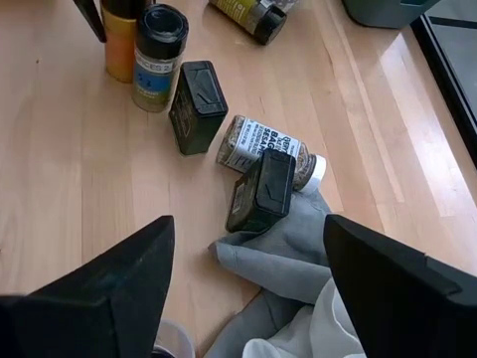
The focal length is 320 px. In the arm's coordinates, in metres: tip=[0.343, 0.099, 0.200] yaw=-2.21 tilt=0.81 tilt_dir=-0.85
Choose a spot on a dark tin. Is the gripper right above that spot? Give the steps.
Dark tin: pixel (262, 189)
Where the gripper would land: (178, 291)
Offset right in the picture: about 0.056 m
Offset up in the picture: about 0.073 m
Picture right, in the arm's axes = (cos(yaw), sin(yaw)) = (cos(-2.21), sin(-2.21)) = (-0.597, -0.803)
Picture up, in the arm's axes = (-sin(yaw), cos(yaw)) = (0.803, -0.597)
Move = offset right * picture right + offset up * picture up = 0.056 * (-0.597, -0.803) + 0.073 * (0.803, -0.597) = (0.025, -0.089) m
Target = tip + move = (0.343, 0.099) + (0.025, -0.089) = (0.368, 0.010) m
Distance to move = sqrt(0.025^2 + (-0.089)^2) = 0.092 m
Lined up (within 0.02 m)? 0.092 >= 0.02, so no
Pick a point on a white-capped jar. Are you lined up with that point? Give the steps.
White-capped jar: pixel (249, 141)
Where the gripper would land: (178, 291)
Offset right in the picture: about 0.060 m
Offset up in the picture: about 0.139 m
Picture right, in the arm's axes = (cos(yaw), sin(yaw)) = (cos(-2.21), sin(-2.21)) = (-0.597, -0.803)
Picture up, in the arm's axes = (-sin(yaw), cos(yaw)) = (0.803, -0.597)
Move = offset right * picture right + offset up * picture up = 0.060 * (-0.597, -0.803) + 0.139 * (0.803, -0.597) = (0.076, -0.131) m
Target = tip + move = (0.343, 0.099) + (0.076, -0.131) = (0.419, -0.032) m
Distance to move = sqrt(0.076^2 + (-0.131)^2) = 0.151 m
Lined up (within 0.02 m)? 0.151 >= 0.02, so no
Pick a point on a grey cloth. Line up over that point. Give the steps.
Grey cloth: pixel (282, 268)
Where the gripper would land: (178, 291)
Offset right in the picture: about 0.073 m
Offset up in the picture: about 0.012 m
Picture right, in the arm's axes = (cos(yaw), sin(yaw)) = (cos(-2.21), sin(-2.21)) = (-0.597, -0.803)
Picture up, in the arm's axes = (-sin(yaw), cos(yaw)) = (0.803, -0.597)
Move = offset right * picture right + offset up * picture up = 0.073 * (-0.597, -0.803) + 0.012 * (0.803, -0.597) = (-0.034, -0.066) m
Target = tip + move = (0.343, 0.099) + (-0.034, -0.066) = (0.309, 0.033) m
Distance to move = sqrt((-0.034)^2 + (-0.066)^2) = 0.074 m
Lined up before moving (within 0.02 m)? 0.074 >= 0.02, so no
